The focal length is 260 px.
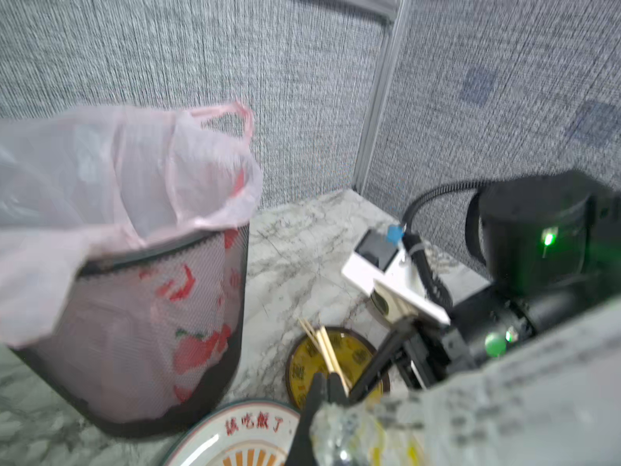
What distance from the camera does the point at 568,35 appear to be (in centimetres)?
46.0

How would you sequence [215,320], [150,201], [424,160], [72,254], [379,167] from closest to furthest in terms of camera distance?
[72,254] → [215,320] → [150,201] → [424,160] → [379,167]

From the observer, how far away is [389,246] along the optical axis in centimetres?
21.0

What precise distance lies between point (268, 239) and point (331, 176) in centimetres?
34.4

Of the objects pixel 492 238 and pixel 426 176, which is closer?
pixel 492 238

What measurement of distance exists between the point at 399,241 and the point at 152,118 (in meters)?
0.270

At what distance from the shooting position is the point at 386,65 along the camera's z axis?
73.2cm

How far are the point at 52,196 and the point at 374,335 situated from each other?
17.39 inches

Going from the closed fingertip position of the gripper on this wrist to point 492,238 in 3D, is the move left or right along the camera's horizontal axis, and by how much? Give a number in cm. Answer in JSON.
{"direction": "right", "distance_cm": 11.6}

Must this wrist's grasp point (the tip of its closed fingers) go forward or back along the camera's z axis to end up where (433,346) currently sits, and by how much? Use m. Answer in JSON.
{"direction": "forward", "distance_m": 0.085}

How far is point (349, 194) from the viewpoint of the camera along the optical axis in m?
0.850

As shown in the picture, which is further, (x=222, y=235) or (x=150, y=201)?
(x=150, y=201)

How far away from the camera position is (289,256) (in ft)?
1.869

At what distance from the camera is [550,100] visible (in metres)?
0.496

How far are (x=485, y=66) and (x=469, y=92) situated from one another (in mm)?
53

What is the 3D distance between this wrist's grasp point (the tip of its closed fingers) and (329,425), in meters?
0.029

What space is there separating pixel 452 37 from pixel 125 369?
81.9 cm

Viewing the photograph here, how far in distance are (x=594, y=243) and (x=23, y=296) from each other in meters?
0.292

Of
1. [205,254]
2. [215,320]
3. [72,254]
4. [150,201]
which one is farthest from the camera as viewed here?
[150,201]

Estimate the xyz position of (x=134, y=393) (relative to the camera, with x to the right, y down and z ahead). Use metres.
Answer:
(-0.160, 0.138, 0.241)

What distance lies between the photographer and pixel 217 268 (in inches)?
8.65

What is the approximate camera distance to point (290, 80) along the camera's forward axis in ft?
2.052

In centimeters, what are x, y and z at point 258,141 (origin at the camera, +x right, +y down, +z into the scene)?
(-12.7, -20.9, 65.1)

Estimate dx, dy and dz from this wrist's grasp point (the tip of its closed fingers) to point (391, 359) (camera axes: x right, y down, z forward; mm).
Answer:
(57, 37, 98)

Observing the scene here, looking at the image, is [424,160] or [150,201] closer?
[150,201]

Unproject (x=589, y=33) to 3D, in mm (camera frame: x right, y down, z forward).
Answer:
(485, -325, 438)

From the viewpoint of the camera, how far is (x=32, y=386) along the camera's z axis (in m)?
0.324
